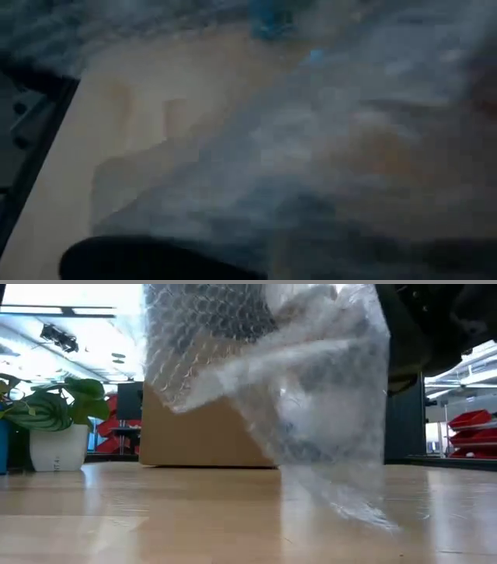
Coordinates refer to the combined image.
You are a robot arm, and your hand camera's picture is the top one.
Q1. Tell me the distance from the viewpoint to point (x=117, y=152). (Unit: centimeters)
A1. It's roughly 26 cm from the lens.

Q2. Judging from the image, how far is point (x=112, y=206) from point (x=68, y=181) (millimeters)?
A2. Somewhere around 64 mm.

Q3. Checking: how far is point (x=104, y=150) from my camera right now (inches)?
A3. Roughly 11 in from the viewpoint.

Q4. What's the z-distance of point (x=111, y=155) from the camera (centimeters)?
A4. Close to 26 cm.

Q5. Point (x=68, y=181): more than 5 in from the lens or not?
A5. Yes.

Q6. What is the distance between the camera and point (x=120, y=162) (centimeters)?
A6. I'd say 25 cm.

